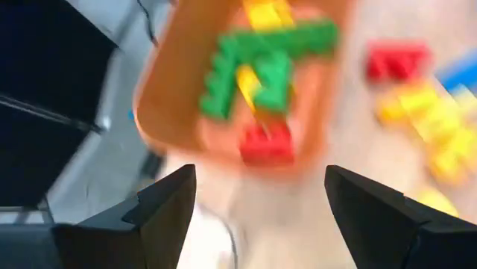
[request] After rotating the frame by 180°, which direction from the yellow one-stud block at x=247, y=79, right or left, would you look to find the blue block at x=459, y=73?
[reply] left
[request] A bar sliding in from the right side of the image would reach which one last, the blue block at x=459, y=73 or the yellow one-stud block at x=247, y=79?
[reply] the yellow one-stud block
